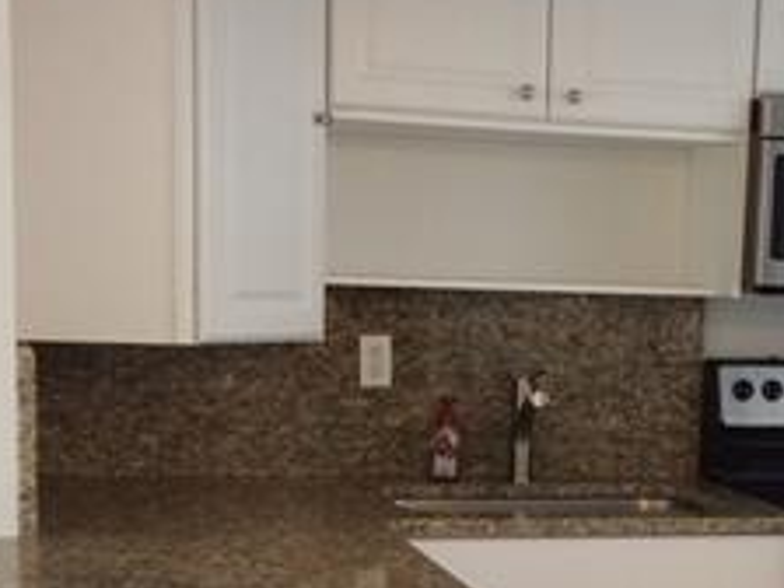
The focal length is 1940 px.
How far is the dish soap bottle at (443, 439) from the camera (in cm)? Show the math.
Endpoints: (445, 395), (445, 484)
True size ≈ 19.7 cm
Size in the image = 484 - 395 = 89 px
Depth = focal length × true size / size in the image = 1940 × 19.7 / 89 = 429.4 cm
